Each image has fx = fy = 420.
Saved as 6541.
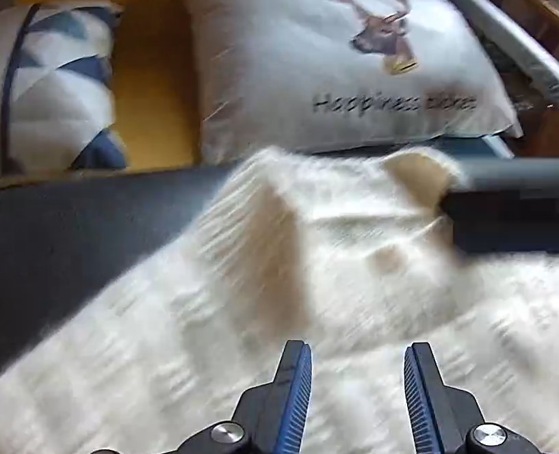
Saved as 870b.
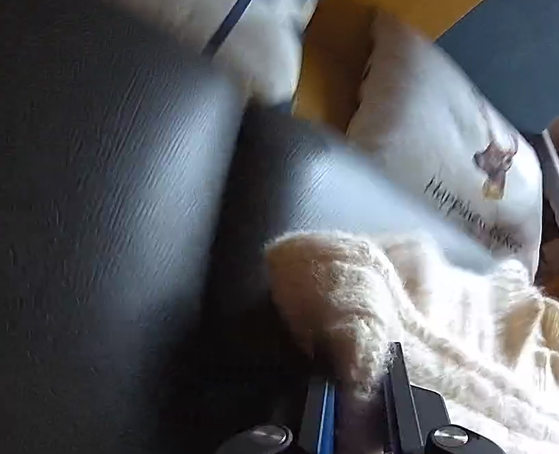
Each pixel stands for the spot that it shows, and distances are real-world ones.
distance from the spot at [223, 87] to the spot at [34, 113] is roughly 9.3 cm
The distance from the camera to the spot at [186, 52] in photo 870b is 19.0 cm.
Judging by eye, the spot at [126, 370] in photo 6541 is 13.9 cm from the camera.
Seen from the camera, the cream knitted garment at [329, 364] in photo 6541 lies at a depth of 15.4 cm.
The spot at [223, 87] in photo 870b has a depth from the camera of 19.5 cm.
